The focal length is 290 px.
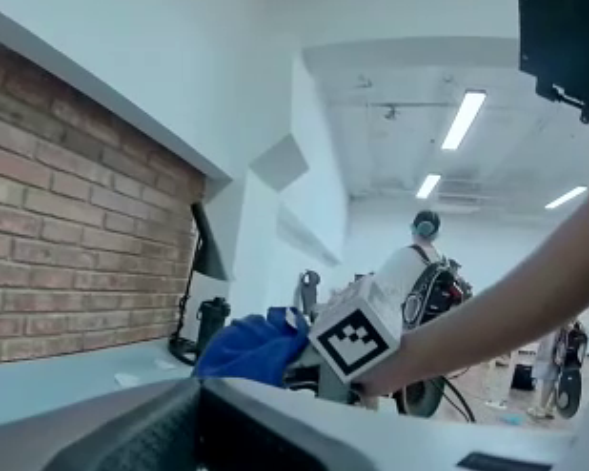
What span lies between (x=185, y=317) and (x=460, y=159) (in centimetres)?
526.9

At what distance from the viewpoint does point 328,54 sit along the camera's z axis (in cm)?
139.6

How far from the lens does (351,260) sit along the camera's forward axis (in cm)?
562.1

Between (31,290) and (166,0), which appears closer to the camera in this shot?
(31,290)

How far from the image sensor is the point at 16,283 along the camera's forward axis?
421 millimetres

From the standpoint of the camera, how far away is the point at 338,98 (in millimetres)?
3519

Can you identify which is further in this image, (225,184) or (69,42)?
(225,184)

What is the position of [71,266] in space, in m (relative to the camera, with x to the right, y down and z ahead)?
(-0.539, 0.080, 0.563)

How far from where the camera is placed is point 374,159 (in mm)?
5118

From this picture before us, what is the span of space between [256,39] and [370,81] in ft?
7.802

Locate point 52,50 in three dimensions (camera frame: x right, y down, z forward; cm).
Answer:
(-43.0, -36.4, 35.6)

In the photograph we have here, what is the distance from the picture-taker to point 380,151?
481.8 cm

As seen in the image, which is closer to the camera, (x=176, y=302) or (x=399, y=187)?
(x=176, y=302)

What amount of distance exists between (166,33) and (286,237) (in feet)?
6.551

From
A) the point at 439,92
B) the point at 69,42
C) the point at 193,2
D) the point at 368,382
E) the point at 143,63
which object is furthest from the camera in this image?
the point at 439,92

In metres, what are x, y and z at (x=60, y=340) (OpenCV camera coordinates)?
(-0.562, 0.274, 0.532)

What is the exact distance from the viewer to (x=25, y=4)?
27.2 centimetres

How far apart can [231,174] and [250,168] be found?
88 mm

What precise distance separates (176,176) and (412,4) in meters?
1.432

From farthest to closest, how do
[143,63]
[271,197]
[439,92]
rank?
[439,92] > [271,197] > [143,63]

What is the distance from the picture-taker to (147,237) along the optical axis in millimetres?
836

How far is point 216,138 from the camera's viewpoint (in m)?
0.941

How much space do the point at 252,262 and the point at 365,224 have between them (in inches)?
186.59
